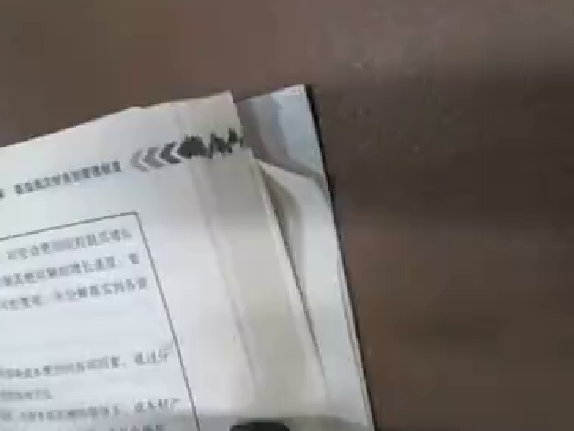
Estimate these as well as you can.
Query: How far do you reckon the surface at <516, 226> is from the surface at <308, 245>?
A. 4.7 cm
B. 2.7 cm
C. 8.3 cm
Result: A.
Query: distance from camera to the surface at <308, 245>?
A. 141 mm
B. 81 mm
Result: A.
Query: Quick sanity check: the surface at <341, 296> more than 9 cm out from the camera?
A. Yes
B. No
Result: A.
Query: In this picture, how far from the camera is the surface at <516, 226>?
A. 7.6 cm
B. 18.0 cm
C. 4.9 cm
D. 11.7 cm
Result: D.
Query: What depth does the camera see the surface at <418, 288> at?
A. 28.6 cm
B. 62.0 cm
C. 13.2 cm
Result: C.
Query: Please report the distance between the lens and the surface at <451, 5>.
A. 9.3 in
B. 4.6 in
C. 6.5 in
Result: B.
